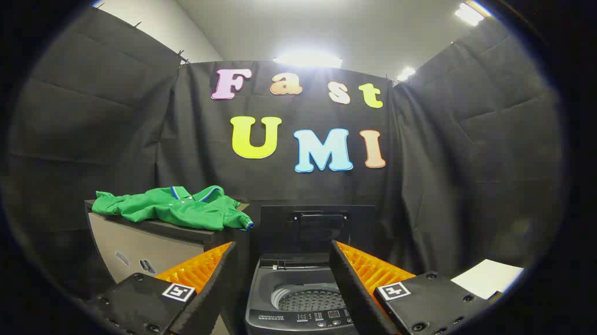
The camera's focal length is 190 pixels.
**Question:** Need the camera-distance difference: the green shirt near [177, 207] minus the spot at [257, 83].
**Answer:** -91.8 centimetres

